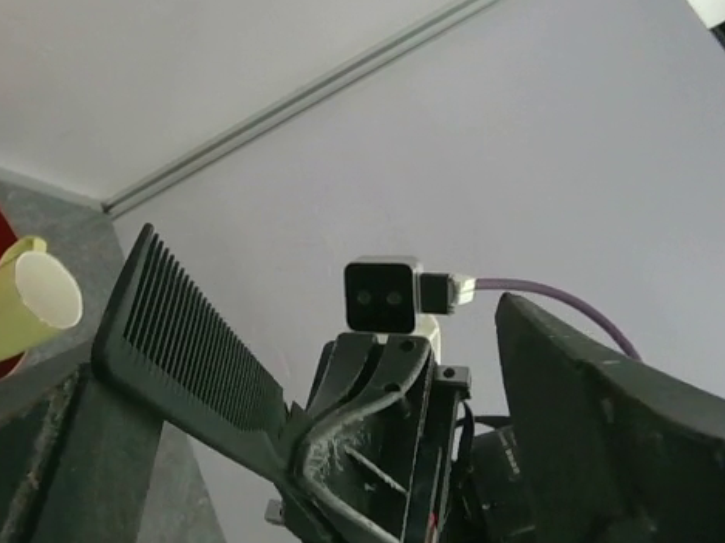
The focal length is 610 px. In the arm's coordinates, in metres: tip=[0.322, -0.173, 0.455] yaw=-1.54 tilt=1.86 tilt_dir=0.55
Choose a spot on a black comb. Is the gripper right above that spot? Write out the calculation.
Black comb: at (166, 347)
Spot straight below the gripper: (227, 374)
Offset right in the picture ~ -0.020 m
Offset up in the picture ~ -0.021 m (as if seen from straight overhead; perspective puts the point's pixel above the landing spot)
Picture right, in the arm's axes = (cos(yaw), sin(yaw)) = (cos(-1.54), sin(-1.54)) = (0.031, -1.000)
Picture up, in the arm's axes = (-sin(yaw), cos(yaw)) = (1.000, 0.031)
Move = offset right * picture right + offset up * picture up = -0.020 * (0.031, -1.000) + (-0.021) * (1.000, 0.031) = (-0.022, 0.019) m
Target = tip + move = (0.322, -0.173) + (-0.022, 0.019) = (0.300, -0.154) m
Length of the move = sqrt((-0.022)**2 + 0.019**2) = 0.029 m
Lined up (within 0.02 m)? 0.029 >= 0.02, so no
